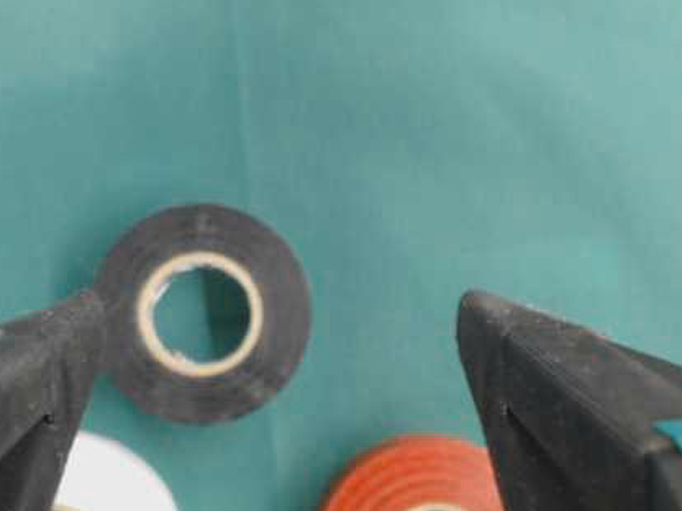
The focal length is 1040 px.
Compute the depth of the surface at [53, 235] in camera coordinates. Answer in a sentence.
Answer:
The surface at [53, 235] sits about 33cm away.
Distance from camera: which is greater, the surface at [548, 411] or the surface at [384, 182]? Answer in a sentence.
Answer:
It would be the surface at [384, 182].
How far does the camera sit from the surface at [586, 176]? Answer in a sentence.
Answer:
Its depth is about 35cm.
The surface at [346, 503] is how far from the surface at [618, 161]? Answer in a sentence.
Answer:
They're about 14cm apart.
